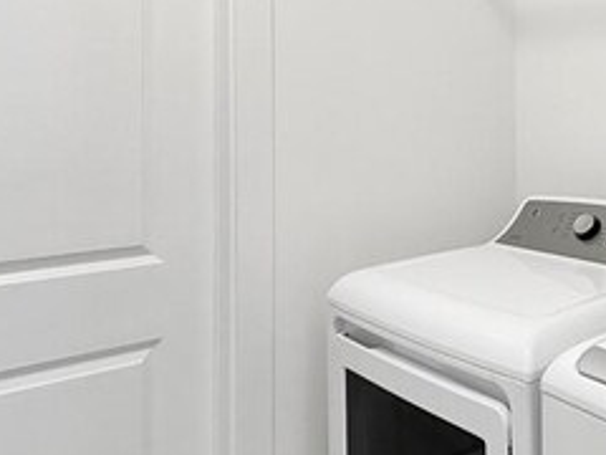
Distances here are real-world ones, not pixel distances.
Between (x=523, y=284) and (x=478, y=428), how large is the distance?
33cm

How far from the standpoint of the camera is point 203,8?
151 centimetres

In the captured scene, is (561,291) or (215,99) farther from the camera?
(215,99)

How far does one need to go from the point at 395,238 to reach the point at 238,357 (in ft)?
1.55

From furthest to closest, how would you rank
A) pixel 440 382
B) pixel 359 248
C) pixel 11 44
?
pixel 359 248, pixel 11 44, pixel 440 382

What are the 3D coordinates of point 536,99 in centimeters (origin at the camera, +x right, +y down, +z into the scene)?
(68, -37, 185)

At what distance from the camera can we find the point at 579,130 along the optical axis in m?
1.72

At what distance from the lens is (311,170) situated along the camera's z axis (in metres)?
1.59

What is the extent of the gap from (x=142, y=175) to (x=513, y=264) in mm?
794

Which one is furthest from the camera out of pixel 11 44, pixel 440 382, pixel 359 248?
pixel 359 248

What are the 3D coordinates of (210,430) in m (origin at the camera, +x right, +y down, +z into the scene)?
(-0.18, 0.44, 1.57)

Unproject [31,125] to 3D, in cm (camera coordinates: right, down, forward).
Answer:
(-47, -19, 140)

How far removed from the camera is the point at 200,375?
1.57m

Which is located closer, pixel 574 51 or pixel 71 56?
pixel 71 56

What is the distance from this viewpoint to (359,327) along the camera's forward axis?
136cm

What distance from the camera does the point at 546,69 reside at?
181 centimetres

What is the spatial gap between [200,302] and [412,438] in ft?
1.81

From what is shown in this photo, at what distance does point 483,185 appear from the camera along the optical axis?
6.13ft

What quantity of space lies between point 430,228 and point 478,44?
21.3 inches

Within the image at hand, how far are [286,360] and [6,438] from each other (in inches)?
20.7

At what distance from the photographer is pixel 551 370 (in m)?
0.92

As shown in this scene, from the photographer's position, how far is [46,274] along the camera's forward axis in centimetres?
144
